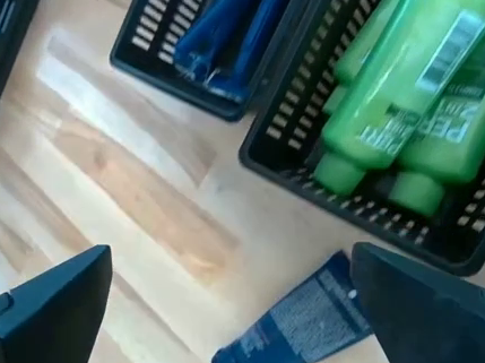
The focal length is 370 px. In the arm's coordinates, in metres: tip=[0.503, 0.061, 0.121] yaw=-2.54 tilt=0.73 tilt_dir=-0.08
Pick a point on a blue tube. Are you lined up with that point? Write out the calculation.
Blue tube: pixel (313, 323)
Going straight down, the gripper lands at: (349, 249)
Error right in the image ≈ -0.018 m
Error up in the image ≈ -0.042 m
Image right, in the arm's axes = (cos(yaw), sin(yaw)) = (cos(-2.54), sin(-2.54)) = (-0.824, -0.566)
Image up, in the arm's axes = (-sin(yaw), cos(yaw)) = (0.566, -0.824)
Move = error right * image right + error up * image up = -0.018 * (-0.824, -0.566) + (-0.042) * (0.566, -0.824) = (-0.009, 0.045) m
Target = tip + move = (0.503, 0.061) + (-0.009, 0.045) = (0.494, 0.106) m
Length of the move = sqrt((-0.009)^2 + 0.045^2) = 0.046 m
Lined up (within 0.02 m)? 0.046 >= 0.02, so no
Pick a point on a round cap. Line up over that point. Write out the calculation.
Round cap: pixel (416, 193)
Going straight down, the gripper lands at: (349, 249)
Error right in the image ≈ 0.037 m
Error up in the image ≈ 0.028 m
Image right, in the arm's axes = (cos(yaw), sin(yaw)) = (cos(-2.54), sin(-2.54)) = (-0.824, -0.566)
Image up, in the arm's axes = (-sin(yaw), cos(yaw)) = (0.566, -0.824)
Move = error right * image right + error up * image up = 0.037 * (-0.824, -0.566) + 0.028 * (0.566, -0.824) = (-0.015, -0.044) m
Target = tip + move = (0.503, 0.061) + (-0.015, -0.044) = (0.488, 0.017) m
Length of the move = sqrt((-0.015)^2 + (-0.044)^2) = 0.046 m
Already lined up (within 0.02 m)? 0.046 >= 0.02, so no
